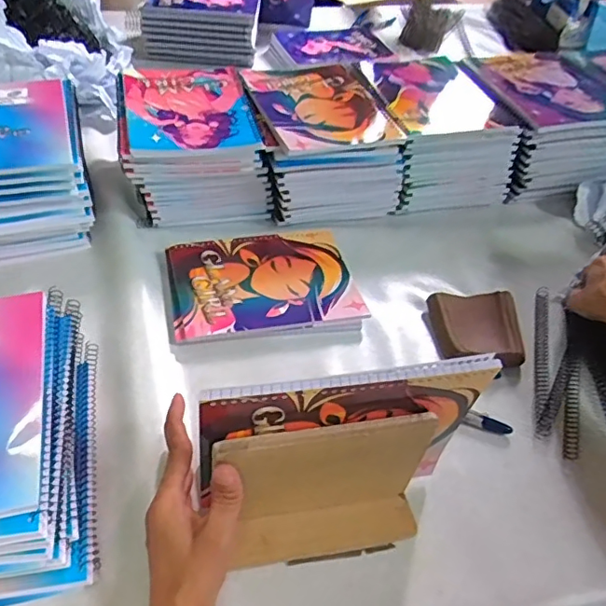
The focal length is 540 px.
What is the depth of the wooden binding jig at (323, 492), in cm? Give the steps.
Endpoints: (210, 485), (424, 454)
Physical span ~ 15.7 cm
Span in pixels = sqrt((424 - 210)**2 + (485 - 454)**2) = 216 px
Depth = focal length * physical span / span in pixels = 540 * 15.7 / 216 = 39.2 cm
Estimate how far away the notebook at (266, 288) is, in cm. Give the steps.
Endpoints: (166, 311), (361, 293)
Physical span ~ 21.4 cm
Span in pixels = sqrt((361 - 166)**2 + (311 - 293)**2) = 196 px
Depth = focal length * physical span / span in pixels = 540 * 21.4 / 196 = 59.0 cm
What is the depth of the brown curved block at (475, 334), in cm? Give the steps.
Endpoints: (428, 327), (520, 327)
Physical span ~ 9.6 cm
Span in pixels = 520 - 428 = 92 px
Depth = focal length * physical span / span in pixels = 540 * 9.6 / 92 = 56.3 cm
